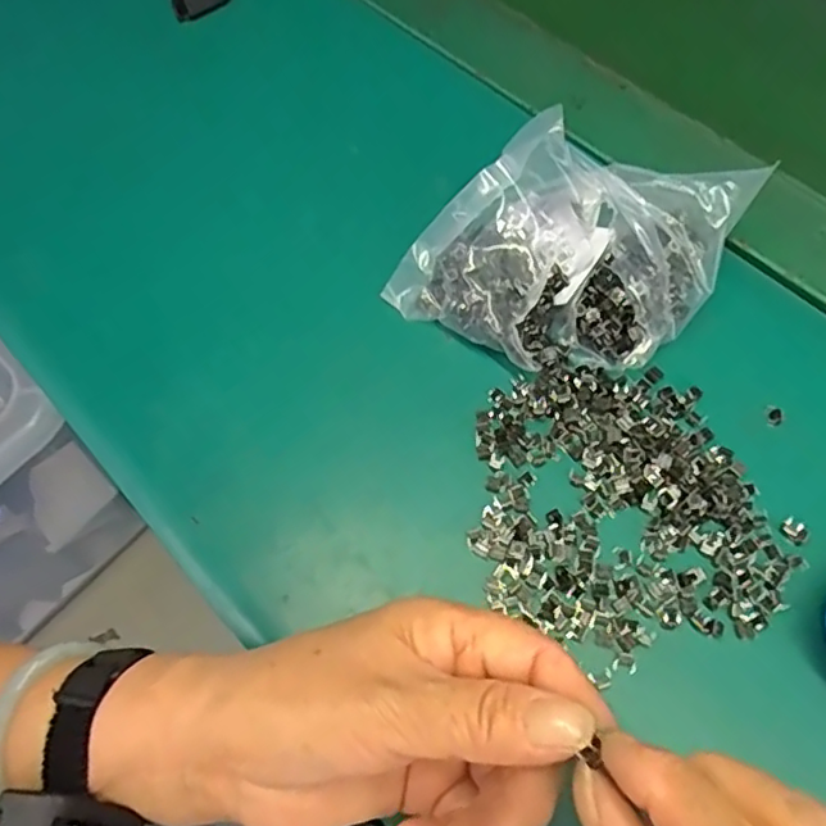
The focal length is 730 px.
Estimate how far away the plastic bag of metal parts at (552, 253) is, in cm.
33.5
